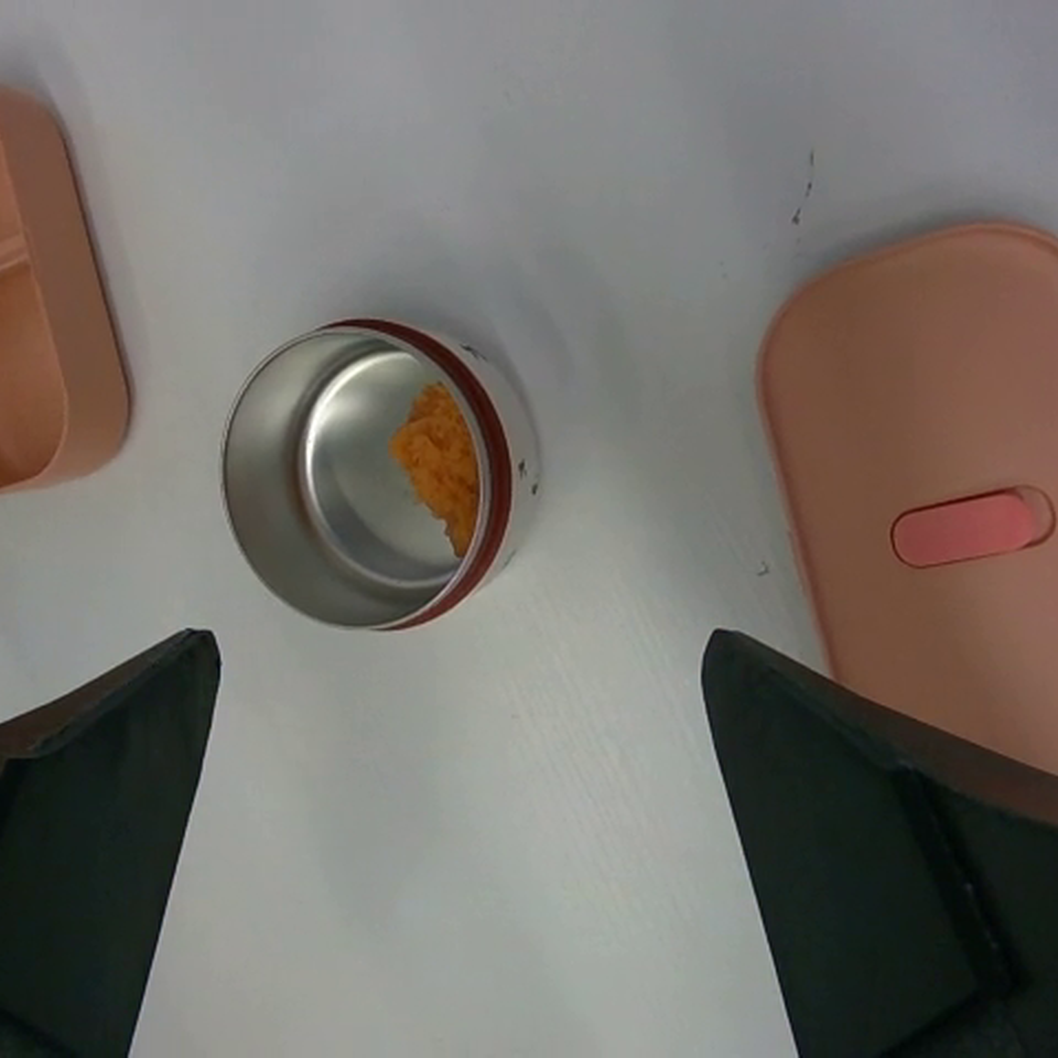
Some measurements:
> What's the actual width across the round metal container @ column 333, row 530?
121 millimeters
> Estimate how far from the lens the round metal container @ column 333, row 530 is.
369 millimeters
